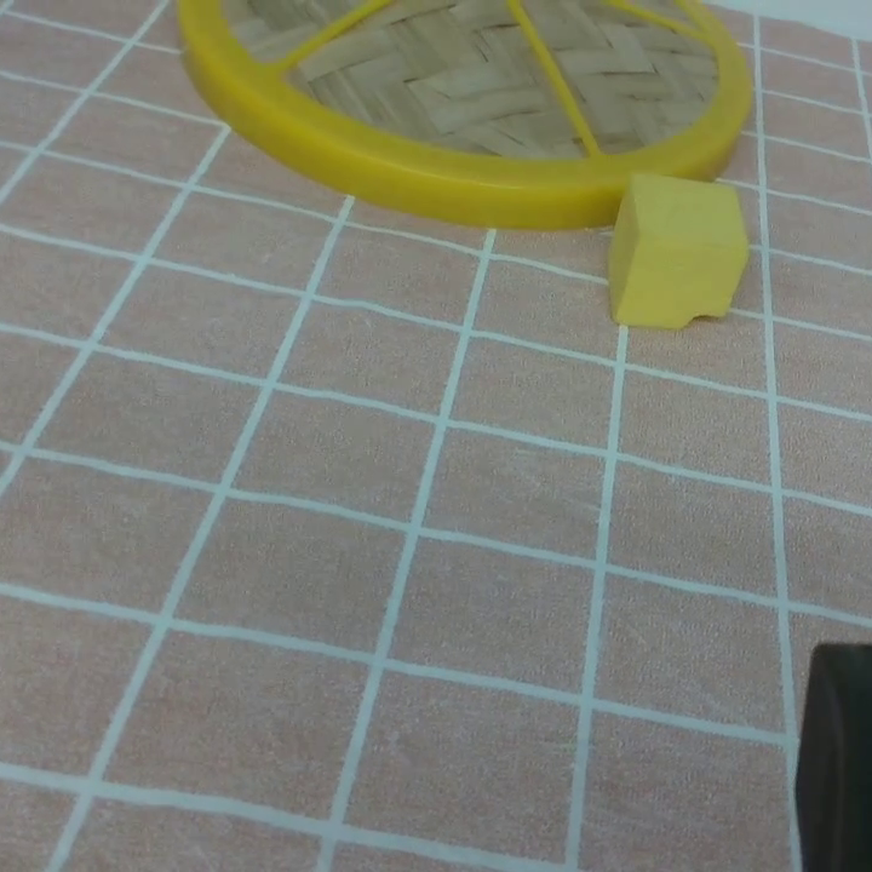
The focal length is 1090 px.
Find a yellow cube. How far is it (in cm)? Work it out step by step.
Position in the image: (680, 234)
Endpoints: (669, 328), (688, 180)
Size in pixels = sqrt((688 - 669)**2 + (328 - 180)**2) = 149 px
True size ~ 4.7 cm
Distance from the camera = focal length * true size / size in pixels = 1090 * 4.7 / 149 = 34.4 cm
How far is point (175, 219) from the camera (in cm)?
33.5
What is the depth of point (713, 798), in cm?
23.7
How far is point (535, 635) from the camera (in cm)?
25.7
